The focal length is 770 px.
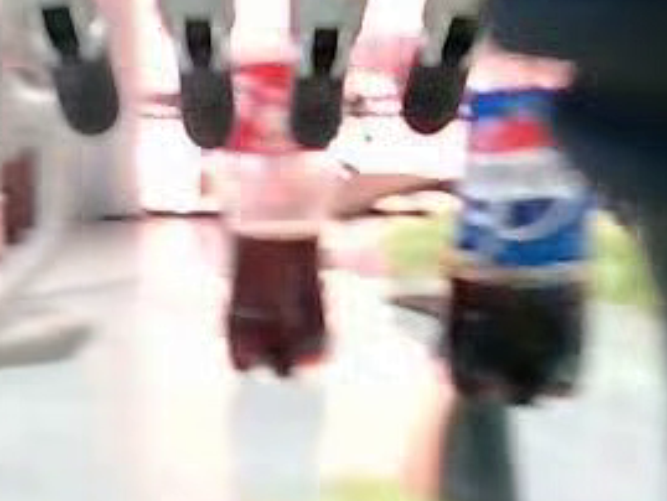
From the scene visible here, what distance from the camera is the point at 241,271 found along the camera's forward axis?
38.9cm

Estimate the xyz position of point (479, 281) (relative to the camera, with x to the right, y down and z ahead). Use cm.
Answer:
(6.4, 1.4, 35.2)

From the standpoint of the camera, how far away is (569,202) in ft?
1.130

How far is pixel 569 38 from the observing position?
0.060m

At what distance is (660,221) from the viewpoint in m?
0.062

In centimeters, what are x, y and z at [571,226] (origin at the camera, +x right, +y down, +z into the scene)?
(10.1, -0.9, 34.5)

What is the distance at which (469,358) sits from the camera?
0.353 metres

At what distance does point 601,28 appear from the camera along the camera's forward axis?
5.7cm

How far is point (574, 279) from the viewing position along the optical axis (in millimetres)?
346

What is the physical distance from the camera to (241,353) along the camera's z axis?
15.44 inches

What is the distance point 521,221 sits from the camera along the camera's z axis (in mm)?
345

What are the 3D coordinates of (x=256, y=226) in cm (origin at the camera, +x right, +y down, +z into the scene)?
(-3.9, -1.1, 38.1)
